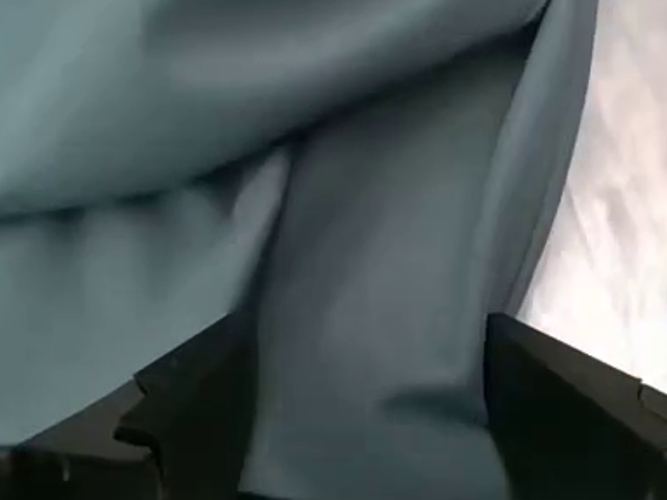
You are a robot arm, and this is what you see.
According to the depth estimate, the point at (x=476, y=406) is 108mm from the camera.
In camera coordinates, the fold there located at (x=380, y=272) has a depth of 123mm.
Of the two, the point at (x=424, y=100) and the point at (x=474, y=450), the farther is the point at (x=424, y=100).
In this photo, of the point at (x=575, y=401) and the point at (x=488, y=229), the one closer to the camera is the point at (x=575, y=401).
